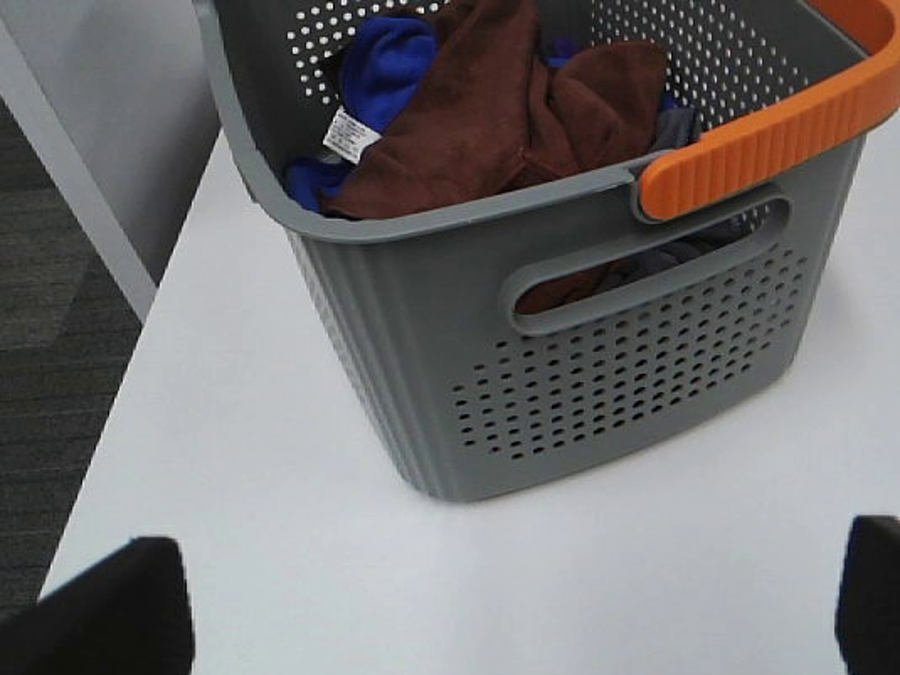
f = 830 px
Operator: The grey basket at (596, 361) sits on which side of the fingers, left or right? Reply in plain English.
Robot: Right, I think.
Operator: Would the jaws have to travel up or down in the wrist-cam image to be aimed directly at the dark reddish-brown towel at (512, 110)? Reply in plain English.
Robot: Up in the wrist-cam view.
Operator: How far forward, along the gripper's axis, is the grey basket at (596, 361) from the tips of the jaws? (Unit: centimeters) Reply in plain English.
Robot: 23.4 cm or so.
Operator: how far in front of the tool tip is the dark reddish-brown towel at (512, 110), along the approach
(Unit: centimeters) Reply in plain English.
Robot: Estimated 40.8 cm.
